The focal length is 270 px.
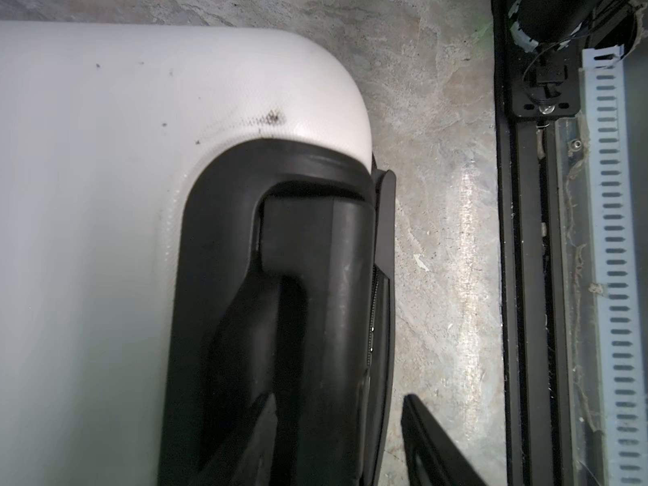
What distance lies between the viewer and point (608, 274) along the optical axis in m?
0.262

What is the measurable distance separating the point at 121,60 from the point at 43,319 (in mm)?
97

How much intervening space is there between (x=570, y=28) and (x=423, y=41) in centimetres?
14.0

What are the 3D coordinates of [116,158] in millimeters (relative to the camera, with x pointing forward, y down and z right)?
(108, -30, -78)

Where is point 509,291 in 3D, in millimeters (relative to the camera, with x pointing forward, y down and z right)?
(277, 48, 197)

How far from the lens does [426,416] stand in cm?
7.6

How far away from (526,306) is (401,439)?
187mm

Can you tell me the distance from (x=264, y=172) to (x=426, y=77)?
29.1cm

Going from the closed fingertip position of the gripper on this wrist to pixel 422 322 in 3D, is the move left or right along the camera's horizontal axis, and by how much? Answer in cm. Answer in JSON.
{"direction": "right", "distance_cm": 10.2}

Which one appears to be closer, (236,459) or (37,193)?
(236,459)

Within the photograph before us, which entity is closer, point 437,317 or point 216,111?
point 216,111

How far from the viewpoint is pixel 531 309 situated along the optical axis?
273 mm

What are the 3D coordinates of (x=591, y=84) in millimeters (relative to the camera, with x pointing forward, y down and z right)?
(277, -159, 287)

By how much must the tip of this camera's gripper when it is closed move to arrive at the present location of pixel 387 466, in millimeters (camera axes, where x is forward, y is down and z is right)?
(190, 172, 63)

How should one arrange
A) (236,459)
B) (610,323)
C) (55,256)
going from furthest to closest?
1. (610,323)
2. (55,256)
3. (236,459)

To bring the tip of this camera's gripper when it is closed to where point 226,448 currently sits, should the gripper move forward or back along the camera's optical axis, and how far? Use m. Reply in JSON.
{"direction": "back", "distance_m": 0.027}

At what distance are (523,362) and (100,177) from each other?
1.200ft

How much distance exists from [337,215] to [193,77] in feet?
0.251

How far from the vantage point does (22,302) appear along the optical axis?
0.341ft

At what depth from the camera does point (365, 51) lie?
1.048 feet

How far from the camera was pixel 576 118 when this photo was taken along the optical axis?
0.277 metres

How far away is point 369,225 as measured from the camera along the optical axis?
0.108 m

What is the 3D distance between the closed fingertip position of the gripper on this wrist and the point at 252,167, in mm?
84

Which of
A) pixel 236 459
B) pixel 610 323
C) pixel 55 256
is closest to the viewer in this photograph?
pixel 236 459

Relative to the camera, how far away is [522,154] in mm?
286

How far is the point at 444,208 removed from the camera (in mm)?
294

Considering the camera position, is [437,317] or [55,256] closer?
[55,256]
